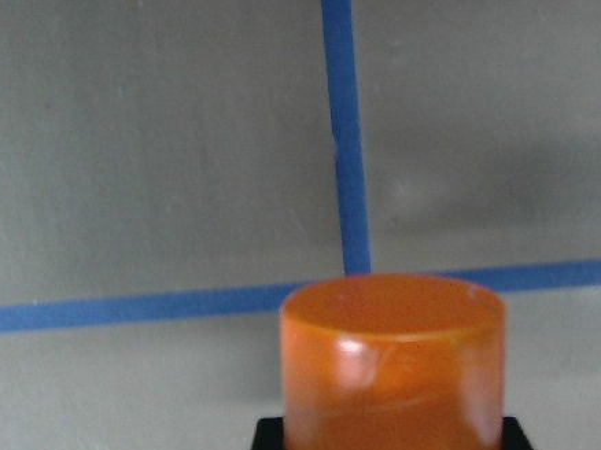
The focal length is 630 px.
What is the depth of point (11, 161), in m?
0.22
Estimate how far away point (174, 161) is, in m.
0.22
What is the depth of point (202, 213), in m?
0.22
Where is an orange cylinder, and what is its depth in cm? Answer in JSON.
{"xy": [393, 358], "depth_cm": 12.5}
